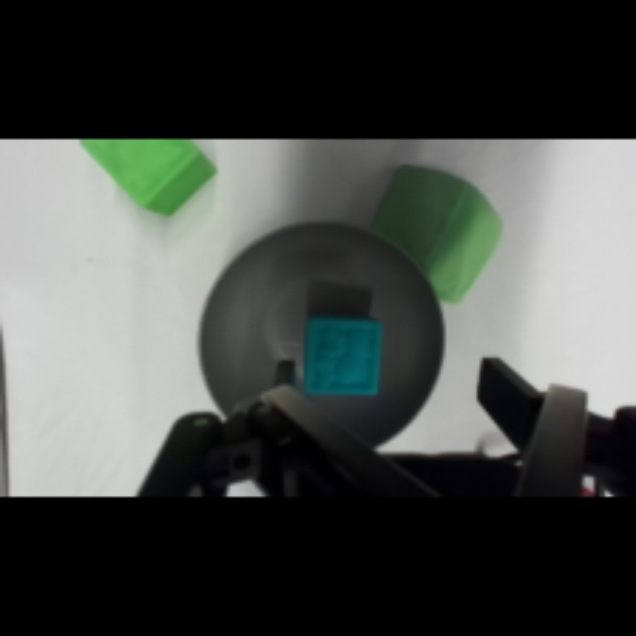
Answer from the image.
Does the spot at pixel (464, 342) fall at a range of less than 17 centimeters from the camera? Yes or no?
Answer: no
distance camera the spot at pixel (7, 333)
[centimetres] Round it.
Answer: 29
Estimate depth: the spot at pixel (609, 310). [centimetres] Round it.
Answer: 32
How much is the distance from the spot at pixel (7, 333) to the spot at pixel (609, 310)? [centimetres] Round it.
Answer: 54
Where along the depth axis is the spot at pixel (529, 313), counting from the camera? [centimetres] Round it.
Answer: 32
